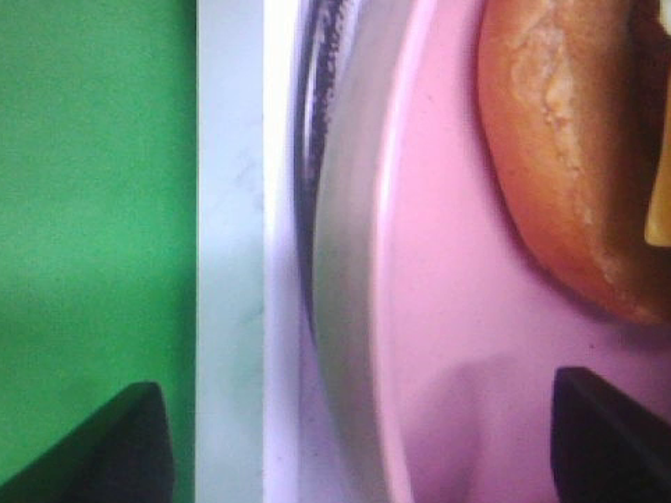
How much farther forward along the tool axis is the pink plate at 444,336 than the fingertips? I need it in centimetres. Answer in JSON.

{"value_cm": 3.1}

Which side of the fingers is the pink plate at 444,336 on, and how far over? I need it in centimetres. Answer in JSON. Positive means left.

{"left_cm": -2.1}

